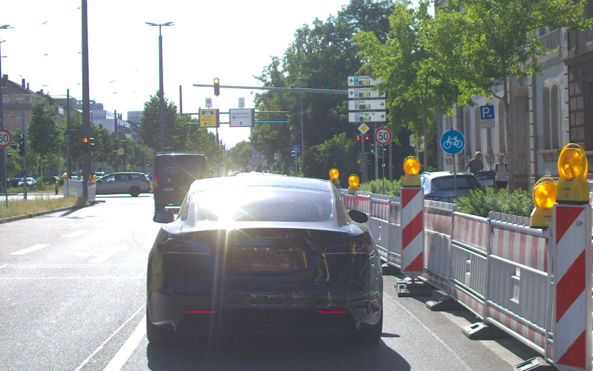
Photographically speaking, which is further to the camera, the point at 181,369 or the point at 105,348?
the point at 105,348

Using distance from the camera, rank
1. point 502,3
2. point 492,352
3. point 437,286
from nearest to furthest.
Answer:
point 492,352 < point 437,286 < point 502,3

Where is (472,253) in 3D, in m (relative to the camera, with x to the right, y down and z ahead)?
(1.80, 0.69, 12.14)

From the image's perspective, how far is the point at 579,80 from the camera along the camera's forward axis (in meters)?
34.9

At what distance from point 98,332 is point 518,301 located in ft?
12.6

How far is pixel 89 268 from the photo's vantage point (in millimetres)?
18029

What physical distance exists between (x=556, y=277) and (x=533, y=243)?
898 mm

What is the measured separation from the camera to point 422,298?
46.5 ft

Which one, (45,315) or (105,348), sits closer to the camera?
(105,348)

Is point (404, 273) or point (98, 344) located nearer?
point (98, 344)

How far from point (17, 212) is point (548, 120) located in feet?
57.1

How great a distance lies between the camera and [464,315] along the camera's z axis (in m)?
12.5

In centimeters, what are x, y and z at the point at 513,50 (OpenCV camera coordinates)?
(480, -296, 2627)

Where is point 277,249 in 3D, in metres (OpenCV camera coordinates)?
(-0.14, 0.47, 8.94)

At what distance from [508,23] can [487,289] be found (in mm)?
16141

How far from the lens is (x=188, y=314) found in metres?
8.84

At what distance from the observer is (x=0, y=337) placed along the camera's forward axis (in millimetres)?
10622

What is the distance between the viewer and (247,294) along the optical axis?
29.3 feet

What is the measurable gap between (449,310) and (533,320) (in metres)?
3.41

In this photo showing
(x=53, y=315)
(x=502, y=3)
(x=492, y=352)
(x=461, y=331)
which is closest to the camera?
(x=492, y=352)

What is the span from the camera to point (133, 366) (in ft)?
29.9

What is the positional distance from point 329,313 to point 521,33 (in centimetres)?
1801

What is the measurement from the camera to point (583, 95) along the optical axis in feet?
113
